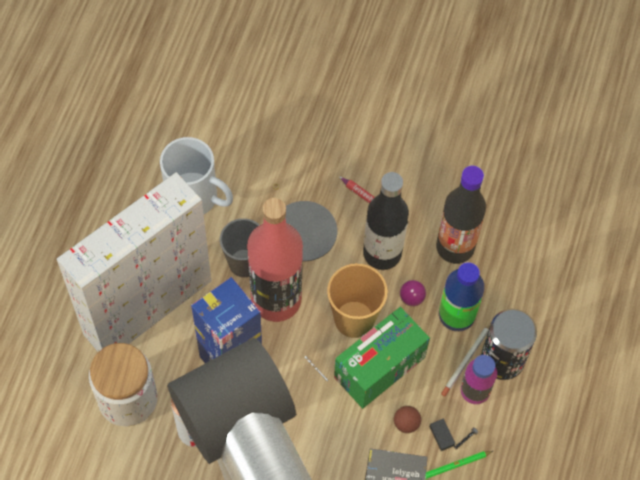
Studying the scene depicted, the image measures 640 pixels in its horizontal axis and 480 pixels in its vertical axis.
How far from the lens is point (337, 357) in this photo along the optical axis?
79.41 inches

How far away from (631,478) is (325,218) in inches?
23.36

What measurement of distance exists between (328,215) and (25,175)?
18.67 inches

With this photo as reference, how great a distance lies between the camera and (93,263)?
186.4 cm

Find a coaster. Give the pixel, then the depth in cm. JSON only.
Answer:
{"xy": [312, 228], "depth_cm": 218.9}

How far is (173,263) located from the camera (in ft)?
6.563

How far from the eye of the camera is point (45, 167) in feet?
7.317

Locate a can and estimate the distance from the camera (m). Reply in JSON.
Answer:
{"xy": [510, 342], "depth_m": 1.989}

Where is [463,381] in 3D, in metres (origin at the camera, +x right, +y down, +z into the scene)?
(0.205, 0.202, 2.048)

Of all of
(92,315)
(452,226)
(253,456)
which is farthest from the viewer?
(452,226)

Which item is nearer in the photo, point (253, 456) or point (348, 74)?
point (253, 456)

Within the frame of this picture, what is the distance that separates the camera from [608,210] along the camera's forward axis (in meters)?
2.216

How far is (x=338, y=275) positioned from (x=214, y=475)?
0.333 metres

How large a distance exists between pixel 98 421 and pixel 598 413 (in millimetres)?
721

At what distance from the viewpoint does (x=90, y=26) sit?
2343mm

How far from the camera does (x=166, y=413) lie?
6.769 feet

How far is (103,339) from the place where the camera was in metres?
2.027

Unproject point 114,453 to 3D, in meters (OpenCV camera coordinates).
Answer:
(-0.292, 0.303, 2.036)
